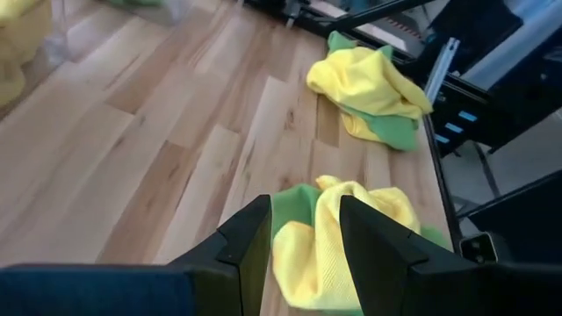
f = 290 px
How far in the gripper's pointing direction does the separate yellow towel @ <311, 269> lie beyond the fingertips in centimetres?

11.7 cm along the approach axis.

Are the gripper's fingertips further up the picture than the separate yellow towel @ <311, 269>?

Yes.

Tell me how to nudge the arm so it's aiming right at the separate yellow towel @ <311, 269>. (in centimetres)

Move 1.6 cm to the right and 12.9 cm down to align with the separate yellow towel @ <311, 269>.

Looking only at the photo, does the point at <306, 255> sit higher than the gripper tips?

No.

